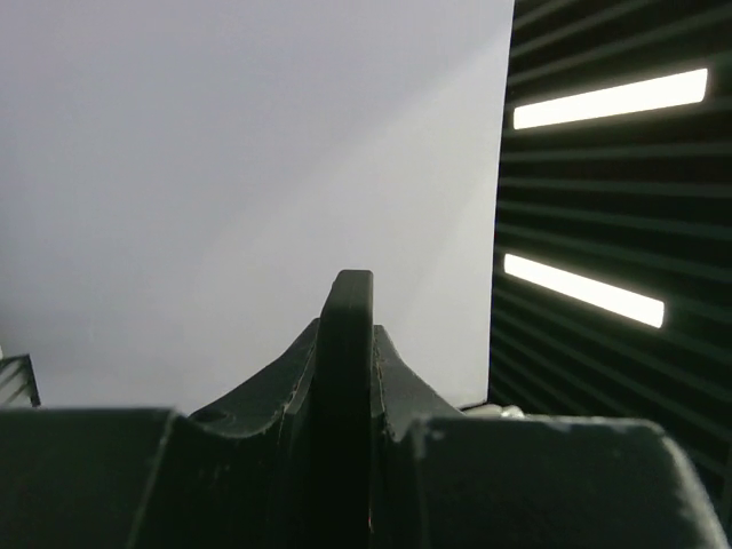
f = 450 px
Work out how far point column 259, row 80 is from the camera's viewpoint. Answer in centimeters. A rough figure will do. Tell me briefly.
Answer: Seen from the camera, point column 259, row 80 lies at a depth of 75 cm.
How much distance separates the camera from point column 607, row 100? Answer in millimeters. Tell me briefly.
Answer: The camera is separated from point column 607, row 100 by 2088 mm.
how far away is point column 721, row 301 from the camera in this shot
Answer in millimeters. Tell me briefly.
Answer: Seen from the camera, point column 721, row 301 lies at a depth of 1749 mm.
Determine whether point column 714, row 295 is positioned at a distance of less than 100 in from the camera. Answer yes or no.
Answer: yes
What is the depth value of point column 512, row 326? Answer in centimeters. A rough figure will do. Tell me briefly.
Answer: From where the picture was taken, point column 512, row 326 is about 312 cm away.
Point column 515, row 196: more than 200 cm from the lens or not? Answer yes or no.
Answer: yes
